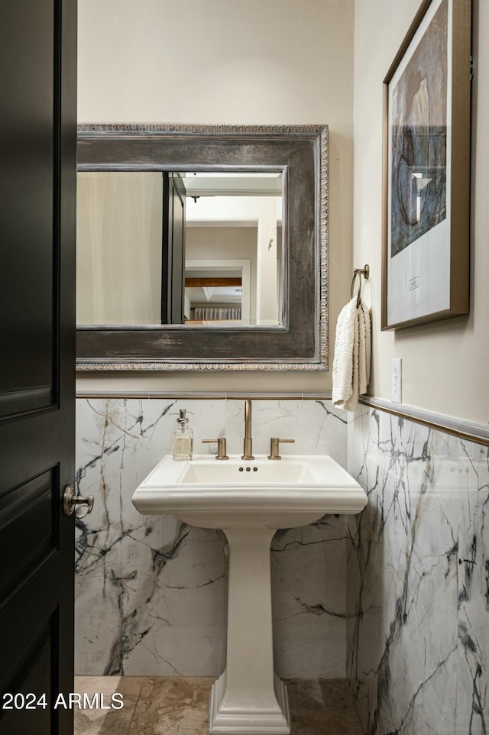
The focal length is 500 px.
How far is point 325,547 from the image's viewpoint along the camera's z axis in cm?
186

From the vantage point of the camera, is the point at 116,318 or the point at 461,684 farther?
the point at 116,318

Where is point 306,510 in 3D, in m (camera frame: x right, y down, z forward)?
(0.17, 0.39, 1.36)

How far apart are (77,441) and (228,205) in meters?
1.05

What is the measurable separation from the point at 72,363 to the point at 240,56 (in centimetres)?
147

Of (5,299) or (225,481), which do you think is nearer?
(5,299)

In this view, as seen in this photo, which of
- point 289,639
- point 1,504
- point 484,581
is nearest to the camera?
point 1,504

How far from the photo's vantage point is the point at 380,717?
1.39 meters

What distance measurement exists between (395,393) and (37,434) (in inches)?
35.5

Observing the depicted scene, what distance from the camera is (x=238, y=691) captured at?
157cm

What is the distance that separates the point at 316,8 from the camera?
1.86m

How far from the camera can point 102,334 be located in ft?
6.08

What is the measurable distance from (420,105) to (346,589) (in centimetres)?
160

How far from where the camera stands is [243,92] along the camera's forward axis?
185 centimetres

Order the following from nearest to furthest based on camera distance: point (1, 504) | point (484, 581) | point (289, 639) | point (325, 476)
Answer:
point (1, 504), point (484, 581), point (325, 476), point (289, 639)

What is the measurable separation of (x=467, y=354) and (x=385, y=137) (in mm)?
817

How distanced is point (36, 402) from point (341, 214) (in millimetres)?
1427

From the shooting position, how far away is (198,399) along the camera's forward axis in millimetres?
1854

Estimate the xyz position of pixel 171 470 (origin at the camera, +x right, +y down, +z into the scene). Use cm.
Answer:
(-24, 34, 162)

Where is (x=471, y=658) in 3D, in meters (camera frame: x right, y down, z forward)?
(0.39, 0.50, 0.86)

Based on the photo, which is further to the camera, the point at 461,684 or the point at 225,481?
the point at 225,481

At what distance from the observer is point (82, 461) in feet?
6.11

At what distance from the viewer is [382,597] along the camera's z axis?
1415 mm
